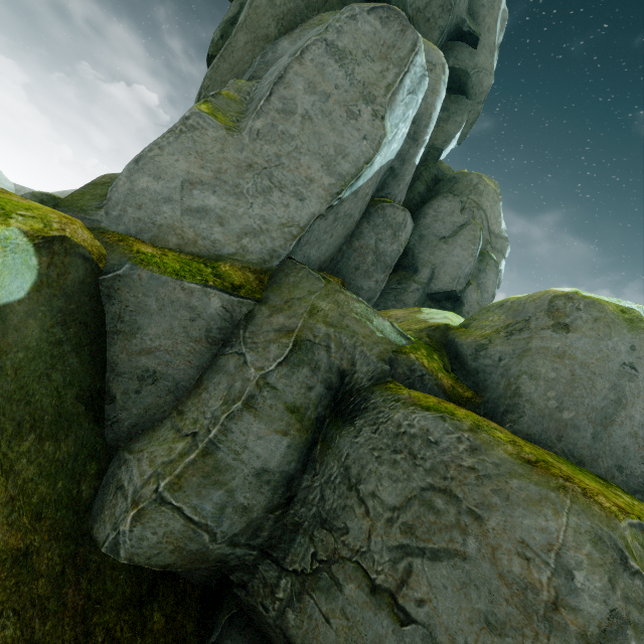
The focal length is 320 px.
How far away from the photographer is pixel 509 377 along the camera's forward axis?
4.75 m

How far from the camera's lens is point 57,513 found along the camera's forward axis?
3900 millimetres

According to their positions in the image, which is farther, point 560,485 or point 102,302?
point 102,302

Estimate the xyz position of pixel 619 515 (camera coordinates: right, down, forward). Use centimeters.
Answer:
(283, 184, 307)

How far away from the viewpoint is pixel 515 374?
4.70m

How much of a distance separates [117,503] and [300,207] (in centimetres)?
578

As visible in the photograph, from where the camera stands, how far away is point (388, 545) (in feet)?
12.5

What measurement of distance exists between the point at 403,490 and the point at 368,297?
6261 mm

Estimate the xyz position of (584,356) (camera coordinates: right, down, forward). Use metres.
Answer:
(3.69, 0.49, 4.53)

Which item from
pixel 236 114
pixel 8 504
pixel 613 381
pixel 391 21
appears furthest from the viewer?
pixel 391 21

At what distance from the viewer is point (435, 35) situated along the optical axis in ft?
37.8

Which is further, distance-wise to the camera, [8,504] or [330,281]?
[330,281]

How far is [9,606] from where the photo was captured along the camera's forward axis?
3273 mm

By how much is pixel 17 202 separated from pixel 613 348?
28.3 feet

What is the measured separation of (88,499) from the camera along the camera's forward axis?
4.24m

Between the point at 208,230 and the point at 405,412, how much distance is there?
480cm

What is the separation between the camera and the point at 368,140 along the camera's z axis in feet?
24.0

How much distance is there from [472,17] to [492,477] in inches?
648

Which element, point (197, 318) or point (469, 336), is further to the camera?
point (469, 336)

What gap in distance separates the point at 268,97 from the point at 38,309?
5.80m

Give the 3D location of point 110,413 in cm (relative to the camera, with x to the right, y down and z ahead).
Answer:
(-306, 131, 465)

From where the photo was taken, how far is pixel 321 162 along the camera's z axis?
6.90 metres

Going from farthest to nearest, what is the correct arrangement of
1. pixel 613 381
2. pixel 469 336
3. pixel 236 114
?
1. pixel 236 114
2. pixel 469 336
3. pixel 613 381
